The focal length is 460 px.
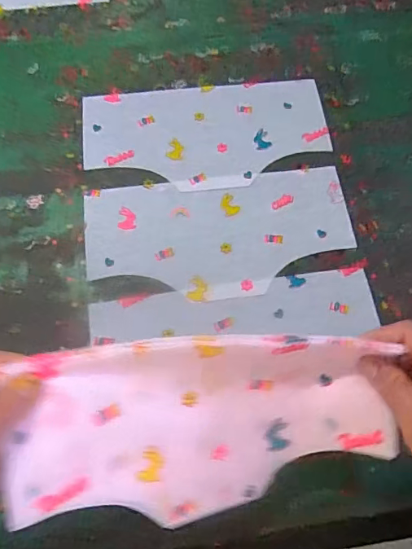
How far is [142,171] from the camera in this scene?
1.850 ft

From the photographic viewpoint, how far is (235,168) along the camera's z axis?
0.569m

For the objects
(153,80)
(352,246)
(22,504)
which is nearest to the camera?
(22,504)

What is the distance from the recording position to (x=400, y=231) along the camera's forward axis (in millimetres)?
541

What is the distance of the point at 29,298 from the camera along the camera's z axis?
504mm

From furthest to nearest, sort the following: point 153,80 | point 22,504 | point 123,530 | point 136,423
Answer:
point 153,80
point 123,530
point 136,423
point 22,504

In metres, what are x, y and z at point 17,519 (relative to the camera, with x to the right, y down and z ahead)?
(-0.129, 0.167, 0.315)

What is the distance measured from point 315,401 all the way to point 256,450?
65 mm

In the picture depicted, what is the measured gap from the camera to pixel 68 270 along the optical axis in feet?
1.703

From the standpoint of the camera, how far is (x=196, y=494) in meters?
0.378

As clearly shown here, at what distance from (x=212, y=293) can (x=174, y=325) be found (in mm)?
54

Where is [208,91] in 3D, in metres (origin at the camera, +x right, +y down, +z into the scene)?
(0.003, -0.242, 0.614)

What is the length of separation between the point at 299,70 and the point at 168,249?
31.3 centimetres

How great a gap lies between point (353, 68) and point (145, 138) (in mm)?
300

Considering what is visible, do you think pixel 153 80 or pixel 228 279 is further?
pixel 153 80

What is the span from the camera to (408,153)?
22.90 inches

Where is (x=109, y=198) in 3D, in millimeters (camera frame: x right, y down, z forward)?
(-114, -90, 549)

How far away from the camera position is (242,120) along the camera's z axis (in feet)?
1.954

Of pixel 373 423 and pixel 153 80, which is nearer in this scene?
pixel 373 423

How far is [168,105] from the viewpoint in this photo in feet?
1.982

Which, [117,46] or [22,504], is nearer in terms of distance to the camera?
[22,504]

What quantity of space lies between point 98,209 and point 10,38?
309mm

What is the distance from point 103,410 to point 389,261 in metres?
0.361
